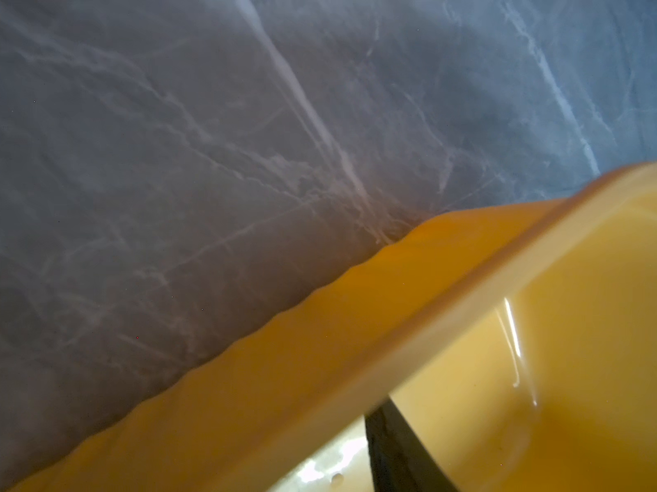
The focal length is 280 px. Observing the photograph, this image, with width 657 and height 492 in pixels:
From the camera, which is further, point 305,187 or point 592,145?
point 592,145

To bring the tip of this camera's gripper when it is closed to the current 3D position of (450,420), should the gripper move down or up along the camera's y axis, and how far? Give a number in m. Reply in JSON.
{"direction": "down", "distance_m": 0.030}

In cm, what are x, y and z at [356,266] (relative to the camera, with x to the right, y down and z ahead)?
(1.0, 0.8, 11.2)

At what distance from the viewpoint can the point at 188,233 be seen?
0.282 feet

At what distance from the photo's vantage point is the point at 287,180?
98 mm

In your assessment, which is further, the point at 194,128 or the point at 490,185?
the point at 490,185

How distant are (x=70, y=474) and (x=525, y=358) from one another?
0.198 m

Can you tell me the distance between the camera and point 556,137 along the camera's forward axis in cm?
15.5

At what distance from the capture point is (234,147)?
0.293ft

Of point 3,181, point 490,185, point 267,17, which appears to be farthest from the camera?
point 490,185

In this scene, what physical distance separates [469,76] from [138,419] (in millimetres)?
177

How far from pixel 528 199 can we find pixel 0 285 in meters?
0.212

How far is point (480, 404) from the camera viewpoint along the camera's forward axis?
149 mm

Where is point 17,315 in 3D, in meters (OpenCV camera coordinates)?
(-0.087, 0.018, 0.070)

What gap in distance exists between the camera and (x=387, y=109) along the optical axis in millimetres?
112

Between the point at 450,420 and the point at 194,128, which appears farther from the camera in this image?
the point at 450,420

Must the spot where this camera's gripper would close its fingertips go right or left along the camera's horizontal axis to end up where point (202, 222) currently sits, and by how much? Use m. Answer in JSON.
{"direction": "left", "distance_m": 0.033}

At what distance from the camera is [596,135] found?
0.169m

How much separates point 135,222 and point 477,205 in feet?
0.465

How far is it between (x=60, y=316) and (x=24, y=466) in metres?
0.043

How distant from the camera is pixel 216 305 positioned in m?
0.092

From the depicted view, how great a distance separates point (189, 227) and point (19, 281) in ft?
0.151

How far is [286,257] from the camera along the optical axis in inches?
3.95

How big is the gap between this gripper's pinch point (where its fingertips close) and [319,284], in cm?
3.8

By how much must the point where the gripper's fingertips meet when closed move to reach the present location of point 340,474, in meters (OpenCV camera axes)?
(0.013, 0.038, 0.021)

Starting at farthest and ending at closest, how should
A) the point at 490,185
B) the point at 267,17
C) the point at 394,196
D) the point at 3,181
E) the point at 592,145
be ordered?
the point at 592,145 > the point at 490,185 > the point at 394,196 > the point at 267,17 > the point at 3,181

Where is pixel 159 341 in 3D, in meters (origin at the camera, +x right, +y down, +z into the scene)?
(-0.055, 0.029, 0.086)
